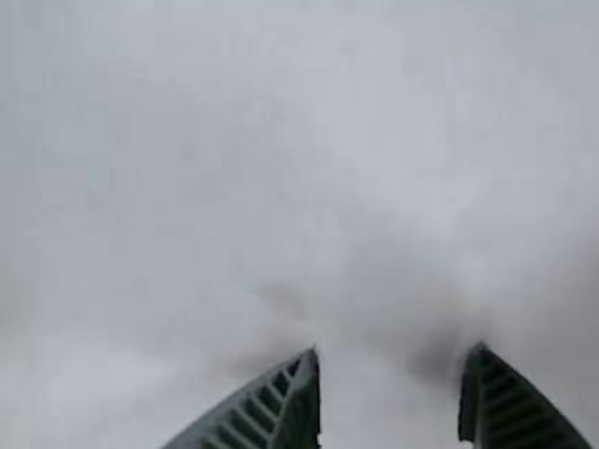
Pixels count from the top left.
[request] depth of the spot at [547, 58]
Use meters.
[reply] 0.123m
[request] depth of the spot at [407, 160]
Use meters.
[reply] 0.132m
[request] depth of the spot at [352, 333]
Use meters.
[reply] 0.144m
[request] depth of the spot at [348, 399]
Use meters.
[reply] 0.148m
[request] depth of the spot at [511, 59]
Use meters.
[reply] 0.124m
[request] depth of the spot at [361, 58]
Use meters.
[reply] 0.128m
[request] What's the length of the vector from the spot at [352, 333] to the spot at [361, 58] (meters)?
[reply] 0.060m
